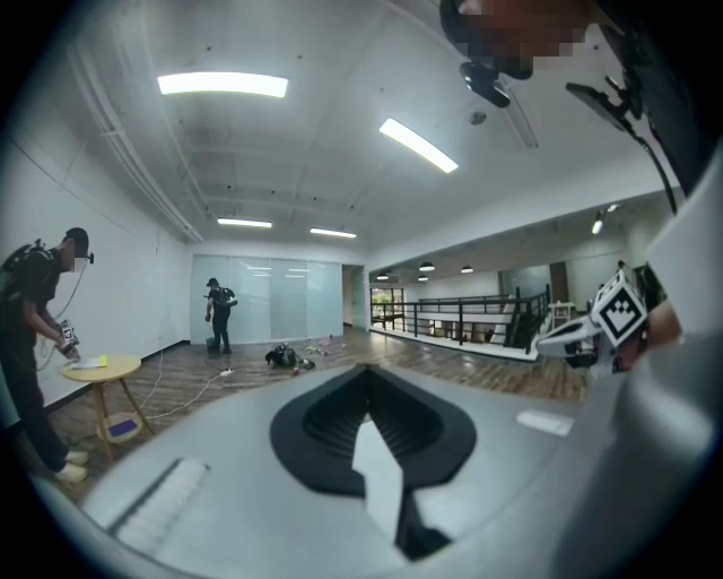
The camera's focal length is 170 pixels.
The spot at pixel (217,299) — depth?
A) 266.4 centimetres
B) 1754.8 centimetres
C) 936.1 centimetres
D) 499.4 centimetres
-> A
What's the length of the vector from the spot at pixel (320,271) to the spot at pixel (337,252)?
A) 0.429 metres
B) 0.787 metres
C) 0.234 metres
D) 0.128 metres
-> B
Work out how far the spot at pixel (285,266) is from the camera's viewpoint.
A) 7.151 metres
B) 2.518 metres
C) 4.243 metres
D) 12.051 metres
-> C
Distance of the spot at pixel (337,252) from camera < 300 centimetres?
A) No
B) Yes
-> A
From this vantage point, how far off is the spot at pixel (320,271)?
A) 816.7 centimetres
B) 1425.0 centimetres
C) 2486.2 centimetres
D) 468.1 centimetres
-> D
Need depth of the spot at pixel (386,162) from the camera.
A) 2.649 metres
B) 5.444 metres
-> A
